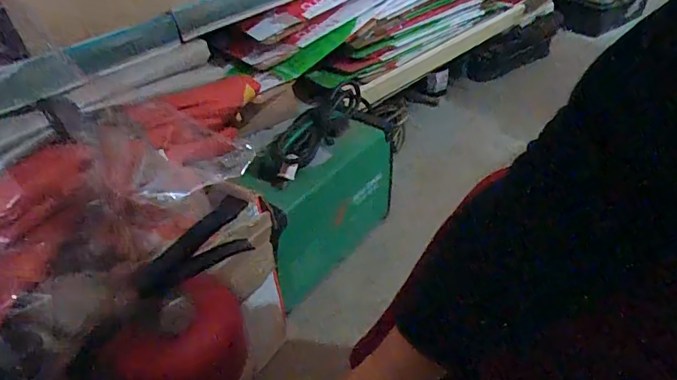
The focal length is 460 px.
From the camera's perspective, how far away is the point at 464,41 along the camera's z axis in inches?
47.13

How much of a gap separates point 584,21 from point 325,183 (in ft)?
4.36

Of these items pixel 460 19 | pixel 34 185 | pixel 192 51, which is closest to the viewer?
pixel 34 185

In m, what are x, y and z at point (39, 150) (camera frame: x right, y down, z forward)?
(-0.375, -0.050, 0.576)

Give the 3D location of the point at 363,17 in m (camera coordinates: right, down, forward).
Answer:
(0.051, -0.357, 0.947)

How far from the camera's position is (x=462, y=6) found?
1.14 metres

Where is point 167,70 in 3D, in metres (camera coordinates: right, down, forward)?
(-0.256, -0.179, 0.687)

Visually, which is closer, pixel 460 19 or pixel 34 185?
pixel 34 185

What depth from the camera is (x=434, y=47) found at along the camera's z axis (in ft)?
3.66

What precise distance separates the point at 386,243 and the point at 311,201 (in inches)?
10.94

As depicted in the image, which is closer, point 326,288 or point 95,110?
point 95,110

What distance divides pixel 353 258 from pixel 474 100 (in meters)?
0.76

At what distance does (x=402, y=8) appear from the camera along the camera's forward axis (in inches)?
39.95

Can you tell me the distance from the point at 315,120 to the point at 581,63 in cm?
131.0

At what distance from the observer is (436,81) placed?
1.36m

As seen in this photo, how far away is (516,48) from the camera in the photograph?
143.6 cm

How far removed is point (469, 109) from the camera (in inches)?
56.14

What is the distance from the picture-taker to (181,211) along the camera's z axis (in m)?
0.54

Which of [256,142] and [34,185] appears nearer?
[34,185]

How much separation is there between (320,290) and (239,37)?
0.53m

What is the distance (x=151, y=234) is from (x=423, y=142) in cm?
87.9

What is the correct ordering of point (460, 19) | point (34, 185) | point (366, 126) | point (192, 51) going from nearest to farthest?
1. point (34, 185)
2. point (192, 51)
3. point (366, 126)
4. point (460, 19)

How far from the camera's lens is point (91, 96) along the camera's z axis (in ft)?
2.00
